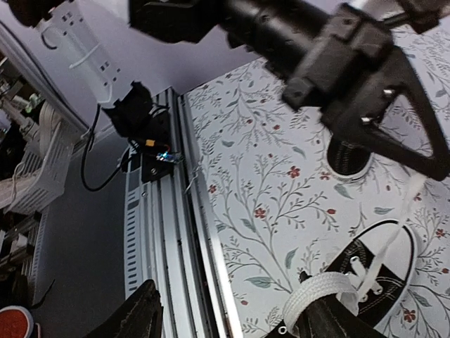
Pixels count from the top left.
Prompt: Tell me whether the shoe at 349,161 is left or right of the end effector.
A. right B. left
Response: A

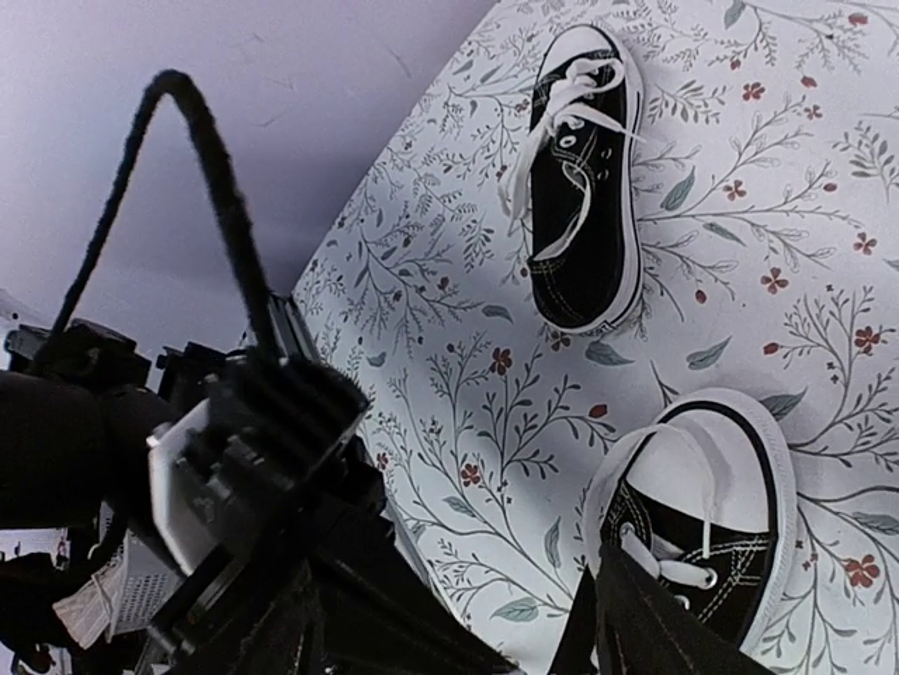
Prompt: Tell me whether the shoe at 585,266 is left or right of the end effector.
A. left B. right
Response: B

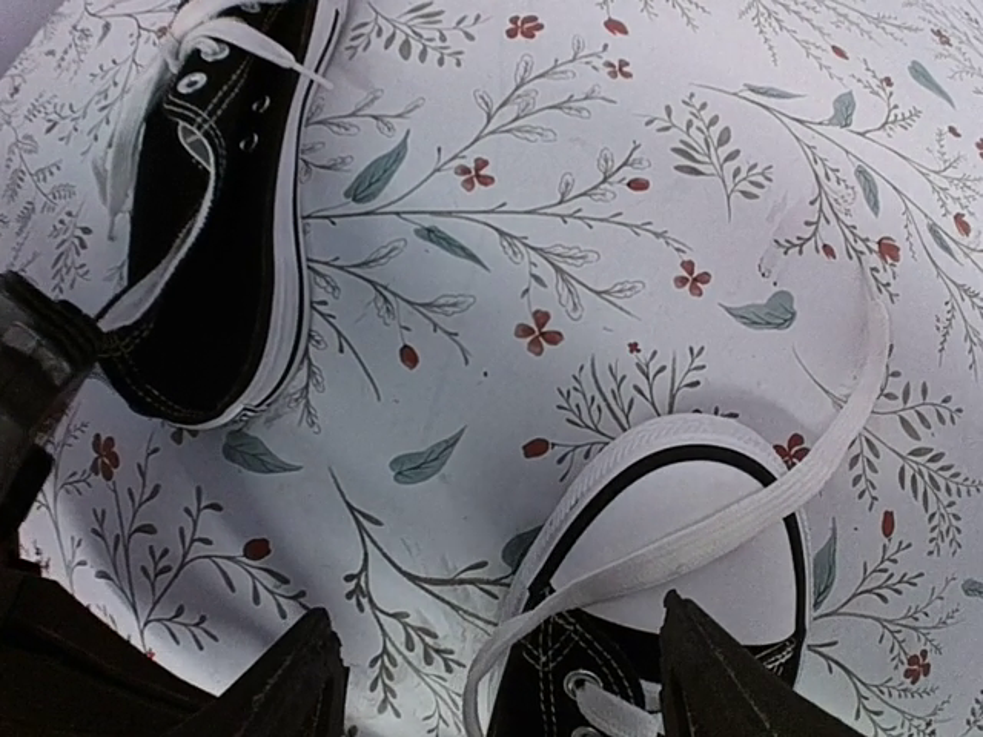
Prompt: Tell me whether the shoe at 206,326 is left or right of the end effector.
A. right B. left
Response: B

